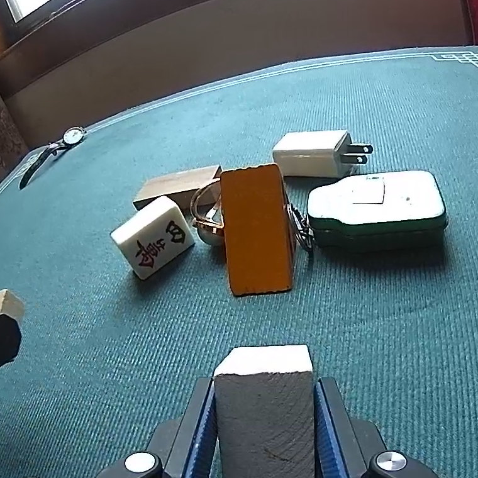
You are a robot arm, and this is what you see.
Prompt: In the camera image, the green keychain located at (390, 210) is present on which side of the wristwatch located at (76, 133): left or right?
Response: Right

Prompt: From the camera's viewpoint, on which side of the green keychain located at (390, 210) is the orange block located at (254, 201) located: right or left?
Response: Left

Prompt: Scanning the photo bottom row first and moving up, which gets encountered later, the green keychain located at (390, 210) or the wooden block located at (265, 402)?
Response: The green keychain

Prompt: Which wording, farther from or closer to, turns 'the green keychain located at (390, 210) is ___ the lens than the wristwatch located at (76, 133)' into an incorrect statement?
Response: Farther from

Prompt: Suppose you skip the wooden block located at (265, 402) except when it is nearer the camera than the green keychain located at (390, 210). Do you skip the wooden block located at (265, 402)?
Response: No

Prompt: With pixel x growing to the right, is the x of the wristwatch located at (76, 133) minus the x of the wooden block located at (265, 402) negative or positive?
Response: Negative

